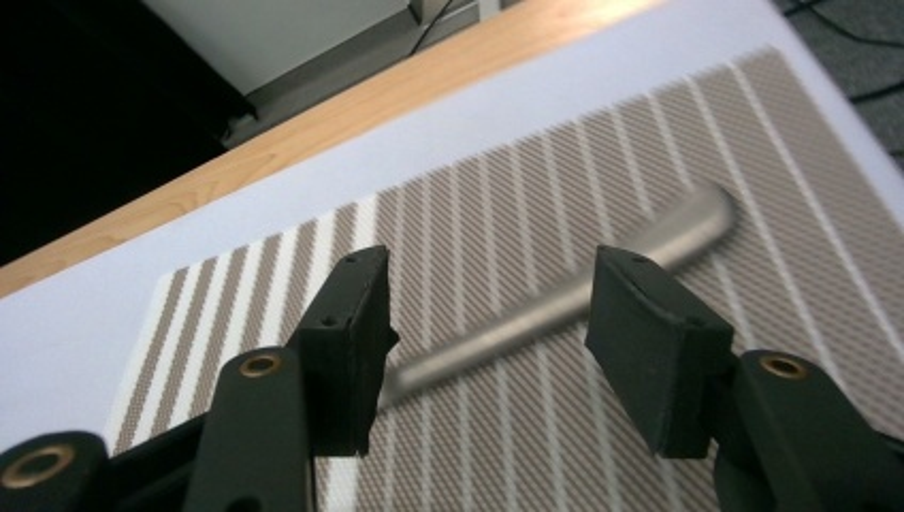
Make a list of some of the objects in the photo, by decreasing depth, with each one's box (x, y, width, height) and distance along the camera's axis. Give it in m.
1. silver metal knife: [377, 183, 361, 227], 0.134 m
2. striped placemat: [107, 49, 797, 461], 0.116 m

